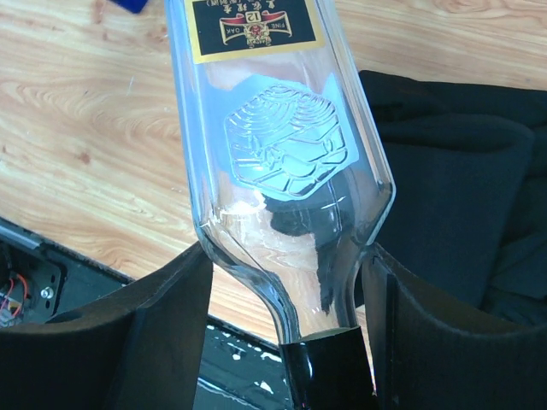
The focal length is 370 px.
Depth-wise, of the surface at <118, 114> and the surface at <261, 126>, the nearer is the surface at <261, 126>.
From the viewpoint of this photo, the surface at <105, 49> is 43.3 centimetres away.
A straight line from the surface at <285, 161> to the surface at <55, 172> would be 45.1 centimetres long.
